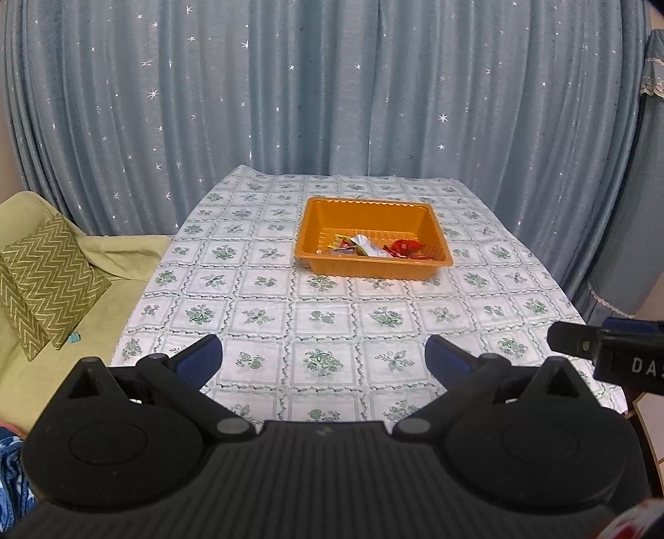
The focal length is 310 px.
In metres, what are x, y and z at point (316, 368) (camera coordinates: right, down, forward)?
(-0.009, 0.144, 0.403)

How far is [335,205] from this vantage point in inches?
26.17

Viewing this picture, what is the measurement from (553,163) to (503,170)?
29.1cm

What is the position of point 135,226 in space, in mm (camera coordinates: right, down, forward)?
(-789, -151, 1120)

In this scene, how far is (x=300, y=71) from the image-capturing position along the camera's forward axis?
83.4 cm

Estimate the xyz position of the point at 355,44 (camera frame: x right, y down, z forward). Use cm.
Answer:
(9.0, -63.1, 73.4)

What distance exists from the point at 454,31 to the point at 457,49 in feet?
0.208

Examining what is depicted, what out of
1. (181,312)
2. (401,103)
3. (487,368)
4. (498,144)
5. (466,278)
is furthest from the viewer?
(498,144)

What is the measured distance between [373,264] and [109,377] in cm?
48.2

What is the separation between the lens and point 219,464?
47 mm

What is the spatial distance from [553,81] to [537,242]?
2.606 feet

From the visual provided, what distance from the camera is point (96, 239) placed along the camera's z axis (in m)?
1.003

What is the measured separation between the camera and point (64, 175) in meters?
0.894

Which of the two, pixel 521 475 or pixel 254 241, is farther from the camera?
pixel 254 241

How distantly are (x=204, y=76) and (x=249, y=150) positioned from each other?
299 mm

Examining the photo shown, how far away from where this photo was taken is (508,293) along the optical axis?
0.518 m

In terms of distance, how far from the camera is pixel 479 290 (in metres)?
0.530

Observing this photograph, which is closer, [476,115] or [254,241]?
[254,241]

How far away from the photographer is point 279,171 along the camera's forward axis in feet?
3.343

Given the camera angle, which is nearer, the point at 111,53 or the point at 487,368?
the point at 487,368

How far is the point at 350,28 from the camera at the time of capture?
27.79 inches

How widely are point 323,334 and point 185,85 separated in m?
0.882

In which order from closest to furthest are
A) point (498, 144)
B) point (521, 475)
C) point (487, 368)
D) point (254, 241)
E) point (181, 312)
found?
point (521, 475) → point (487, 368) → point (181, 312) → point (254, 241) → point (498, 144)
